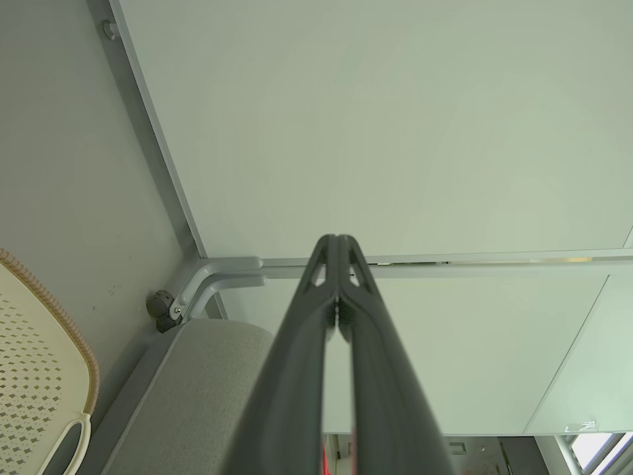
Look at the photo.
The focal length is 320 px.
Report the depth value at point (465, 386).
123 centimeters
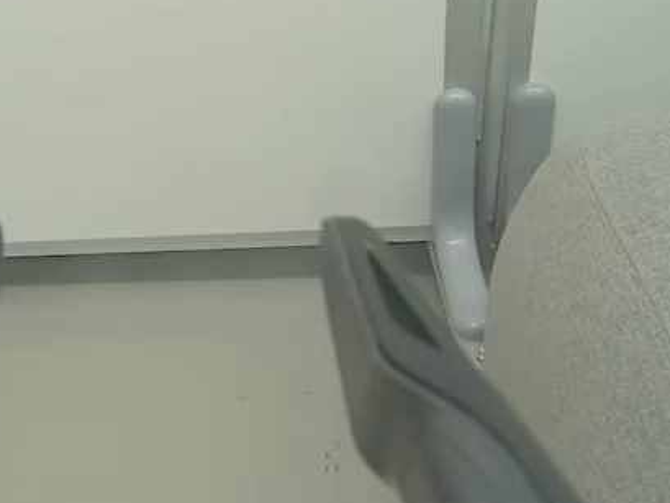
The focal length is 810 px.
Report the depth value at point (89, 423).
79 centimeters
